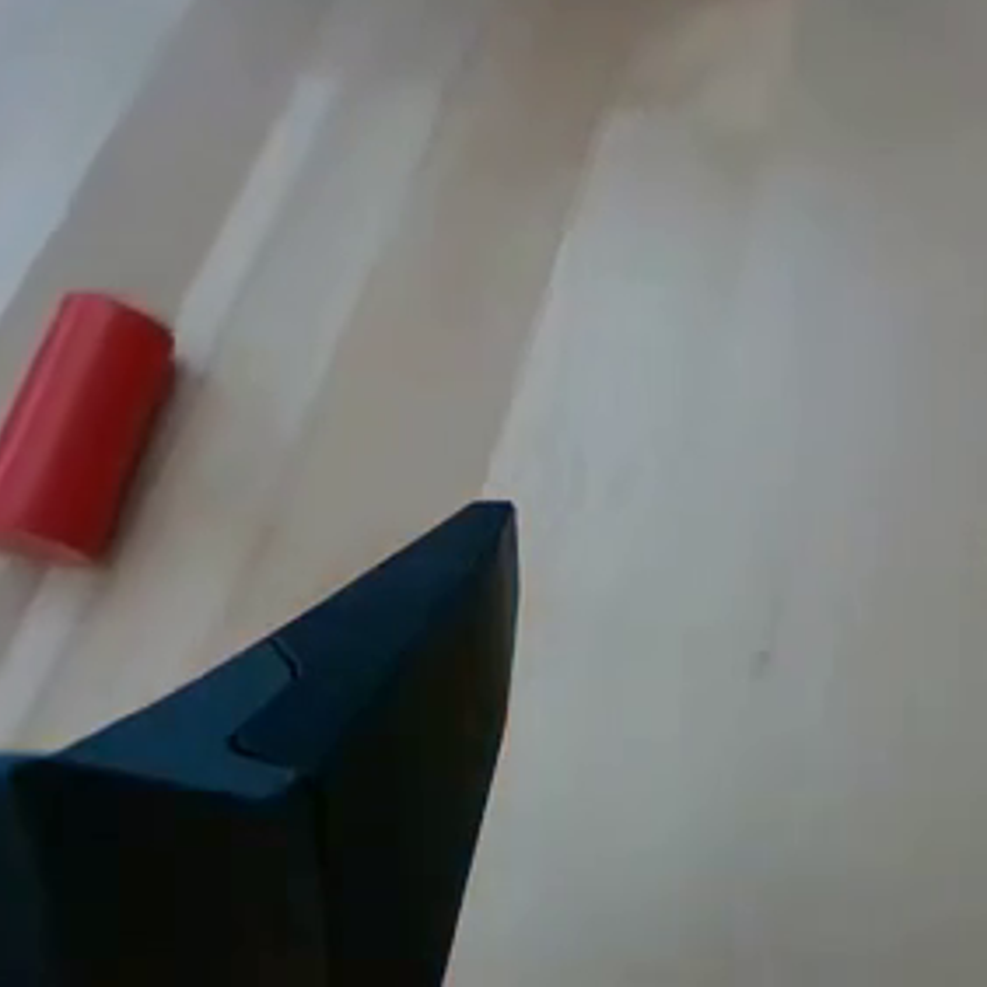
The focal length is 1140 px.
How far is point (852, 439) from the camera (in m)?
0.274
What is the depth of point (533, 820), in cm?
23.4
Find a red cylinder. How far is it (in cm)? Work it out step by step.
Position in the image: (50, 484)
Endpoints: (24, 554), (129, 310)
Apparent size = √((129 - 24)² + (554 - 310)²) = 266 px
Real size ≈ 6.0 cm
Depth = focal length × real size / apparent size = 1140 × 6.0 / 266 = 25.7 cm
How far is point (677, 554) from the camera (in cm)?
26.1
